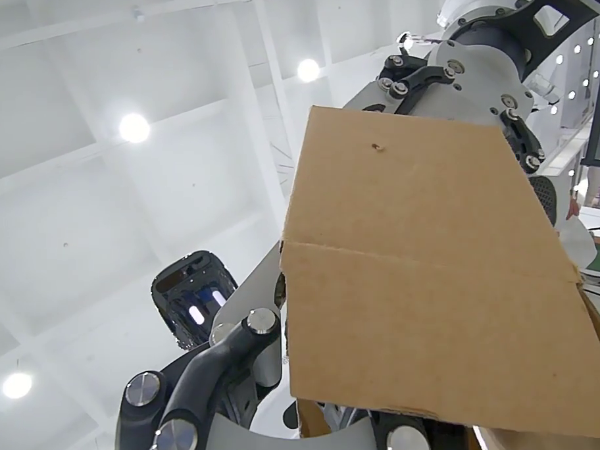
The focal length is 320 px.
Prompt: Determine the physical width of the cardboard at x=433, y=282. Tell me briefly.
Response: The cardboard at x=433, y=282 is approximately 0.073 meters in width.

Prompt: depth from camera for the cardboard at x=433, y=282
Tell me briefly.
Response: The depth of the cardboard at x=433, y=282 is 0.072 meters.

